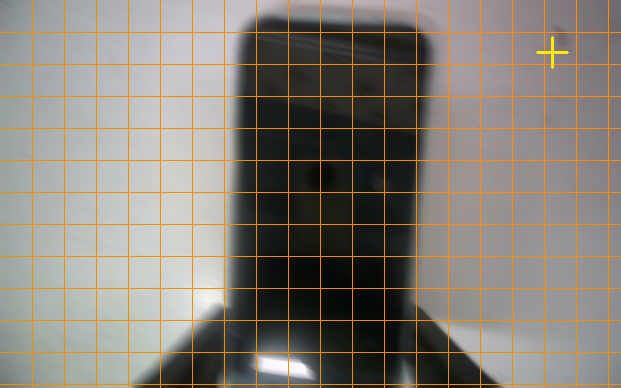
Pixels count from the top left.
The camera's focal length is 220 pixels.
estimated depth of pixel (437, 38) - 8.7 cm
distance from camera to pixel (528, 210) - 9.3 cm
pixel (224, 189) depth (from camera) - 10.2 cm
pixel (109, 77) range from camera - 9.8 cm
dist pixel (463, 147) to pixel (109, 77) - 15.8 cm
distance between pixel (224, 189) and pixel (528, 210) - 13.4 cm
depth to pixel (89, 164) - 10.4 cm
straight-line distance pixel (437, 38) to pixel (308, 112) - 5.9 cm
